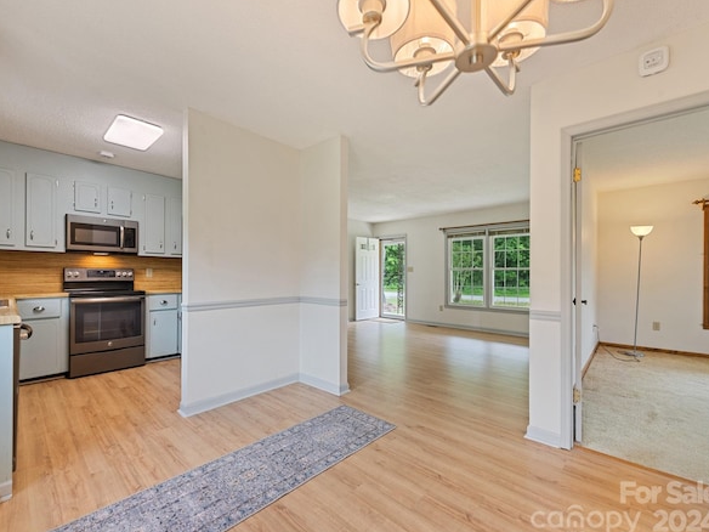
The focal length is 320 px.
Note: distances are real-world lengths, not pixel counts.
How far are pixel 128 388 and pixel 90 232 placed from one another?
6.12ft

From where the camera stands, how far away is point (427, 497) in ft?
5.46

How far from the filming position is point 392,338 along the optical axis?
5.65 meters

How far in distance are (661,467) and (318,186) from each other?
3.24m

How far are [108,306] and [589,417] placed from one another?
484 centimetres

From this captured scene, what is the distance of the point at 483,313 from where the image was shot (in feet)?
20.7

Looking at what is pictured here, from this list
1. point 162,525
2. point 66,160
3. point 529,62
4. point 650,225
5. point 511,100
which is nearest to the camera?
point 162,525

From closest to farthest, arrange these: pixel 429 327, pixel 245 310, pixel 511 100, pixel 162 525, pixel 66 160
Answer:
pixel 162 525
pixel 511 100
pixel 245 310
pixel 66 160
pixel 429 327

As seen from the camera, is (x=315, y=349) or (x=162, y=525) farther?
(x=315, y=349)

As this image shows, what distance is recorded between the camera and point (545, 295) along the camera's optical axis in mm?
2162

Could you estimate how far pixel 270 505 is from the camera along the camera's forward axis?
5.32 ft

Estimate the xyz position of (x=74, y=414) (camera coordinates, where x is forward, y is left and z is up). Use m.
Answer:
(2.61, 2.22, -1.18)

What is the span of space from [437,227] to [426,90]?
4.80 metres

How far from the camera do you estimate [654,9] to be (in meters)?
1.55

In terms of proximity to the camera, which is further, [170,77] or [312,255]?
[312,255]

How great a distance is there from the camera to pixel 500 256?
6.21m

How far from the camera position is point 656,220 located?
4.61m

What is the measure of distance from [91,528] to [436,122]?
3.33 metres

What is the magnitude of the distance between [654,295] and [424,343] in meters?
3.35

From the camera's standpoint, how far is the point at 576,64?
199cm

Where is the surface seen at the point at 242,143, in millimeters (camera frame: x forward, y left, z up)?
(2939, 1021, 1113)

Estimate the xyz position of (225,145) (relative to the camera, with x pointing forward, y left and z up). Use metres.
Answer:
(2.82, 1.13, 1.06)

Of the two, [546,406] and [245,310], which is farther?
[245,310]
